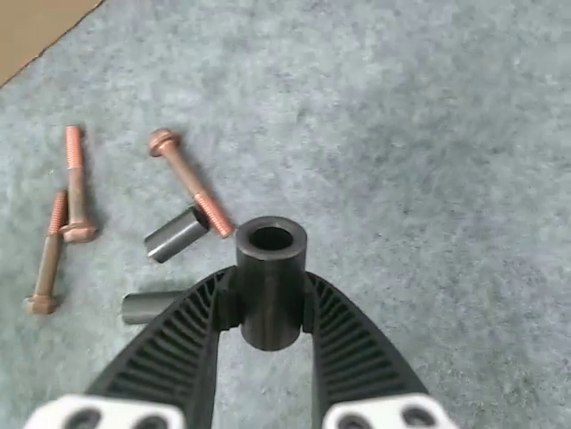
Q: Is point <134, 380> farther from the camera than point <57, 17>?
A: Nope.
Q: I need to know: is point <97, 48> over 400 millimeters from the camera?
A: Nope.
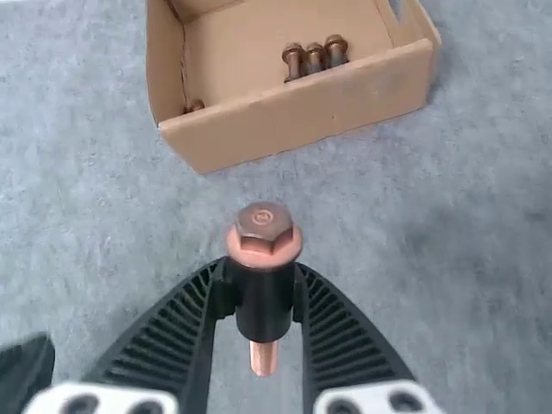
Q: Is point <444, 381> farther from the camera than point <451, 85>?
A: Nope.
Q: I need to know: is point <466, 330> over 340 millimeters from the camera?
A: Nope.
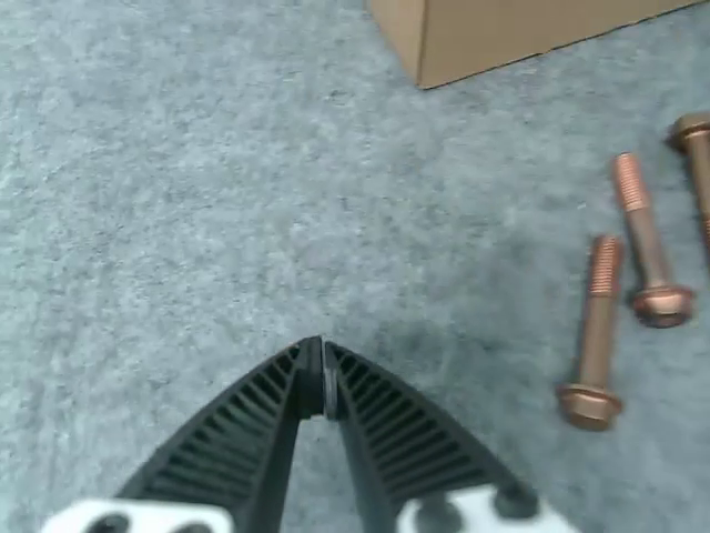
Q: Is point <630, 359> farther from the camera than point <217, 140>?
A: Nope.
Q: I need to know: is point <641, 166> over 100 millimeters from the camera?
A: Yep.
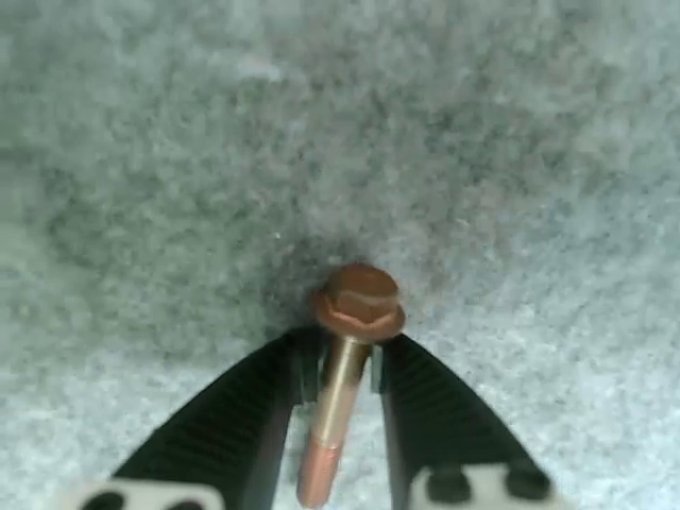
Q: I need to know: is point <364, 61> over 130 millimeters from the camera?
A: Nope.
